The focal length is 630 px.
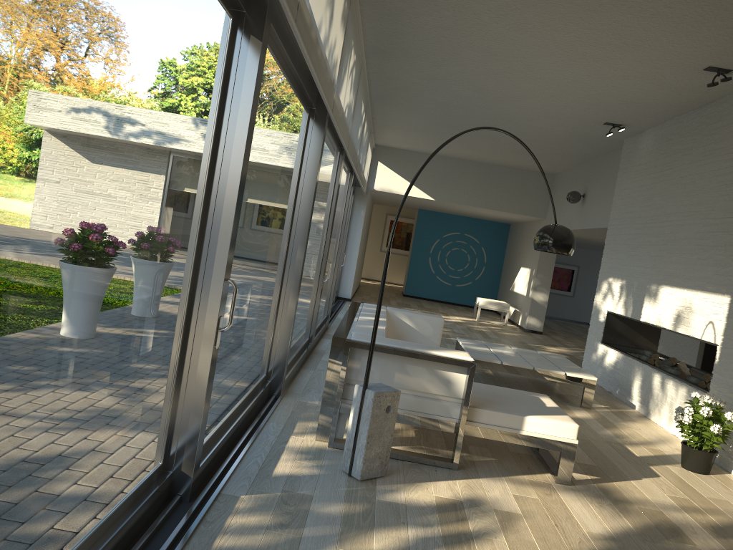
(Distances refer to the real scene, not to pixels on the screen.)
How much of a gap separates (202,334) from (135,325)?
0.59m

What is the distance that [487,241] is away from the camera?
15589mm

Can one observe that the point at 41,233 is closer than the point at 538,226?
Yes

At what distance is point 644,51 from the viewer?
494cm

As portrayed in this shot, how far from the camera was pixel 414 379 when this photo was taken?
3.79m

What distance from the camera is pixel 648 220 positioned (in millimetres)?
6922

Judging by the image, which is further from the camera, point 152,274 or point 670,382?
point 670,382

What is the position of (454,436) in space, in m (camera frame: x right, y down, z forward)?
(0.61, 1.18, 4.40)

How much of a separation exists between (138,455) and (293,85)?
2274mm

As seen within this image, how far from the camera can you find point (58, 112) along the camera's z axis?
1.45 meters

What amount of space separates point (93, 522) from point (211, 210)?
4.18 ft

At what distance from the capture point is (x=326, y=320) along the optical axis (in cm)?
833

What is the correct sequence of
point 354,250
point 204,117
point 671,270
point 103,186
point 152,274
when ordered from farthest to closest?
point 354,250, point 671,270, point 204,117, point 152,274, point 103,186

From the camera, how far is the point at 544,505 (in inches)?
134

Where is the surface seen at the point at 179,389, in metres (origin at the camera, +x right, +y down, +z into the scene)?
(-0.81, 0.53, 2.75)

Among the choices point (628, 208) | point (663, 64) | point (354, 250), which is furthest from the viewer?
point (354, 250)

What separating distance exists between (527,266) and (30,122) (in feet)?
40.3

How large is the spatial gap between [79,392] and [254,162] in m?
1.58

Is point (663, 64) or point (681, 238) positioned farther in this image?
point (681, 238)

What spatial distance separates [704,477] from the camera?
445 cm

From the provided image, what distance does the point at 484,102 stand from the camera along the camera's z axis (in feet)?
24.3

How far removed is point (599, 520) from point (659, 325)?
3.42 m

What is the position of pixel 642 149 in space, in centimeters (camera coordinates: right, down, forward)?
(324, -138, 746)
